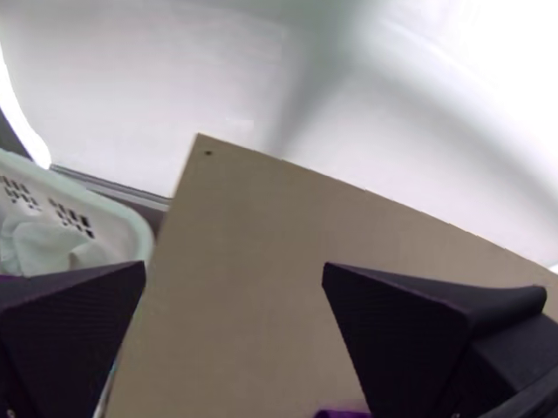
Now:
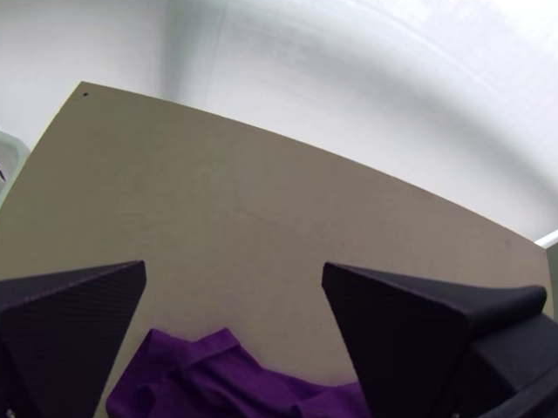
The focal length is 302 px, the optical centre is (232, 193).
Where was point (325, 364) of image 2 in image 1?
hidden
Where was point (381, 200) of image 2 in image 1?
[468, 252]
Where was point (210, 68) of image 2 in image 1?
[335, 124]
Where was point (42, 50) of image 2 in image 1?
[127, 83]
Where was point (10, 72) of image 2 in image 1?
[75, 102]
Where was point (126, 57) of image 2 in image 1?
[242, 103]
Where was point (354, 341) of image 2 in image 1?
on the gripper
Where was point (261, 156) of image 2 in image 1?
[387, 223]
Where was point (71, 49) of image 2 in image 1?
[169, 86]
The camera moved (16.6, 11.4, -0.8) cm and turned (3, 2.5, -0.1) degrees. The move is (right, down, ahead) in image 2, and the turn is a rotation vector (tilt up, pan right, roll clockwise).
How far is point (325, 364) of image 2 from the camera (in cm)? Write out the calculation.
Match in image 1: hidden, so can't triangulate
Estimated depth ≈ 28.7 cm
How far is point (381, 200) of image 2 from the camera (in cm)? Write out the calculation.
Match in image 1: (468, 252)
Lens distortion: too large to triangulate
Estimated depth ≈ 41.9 cm
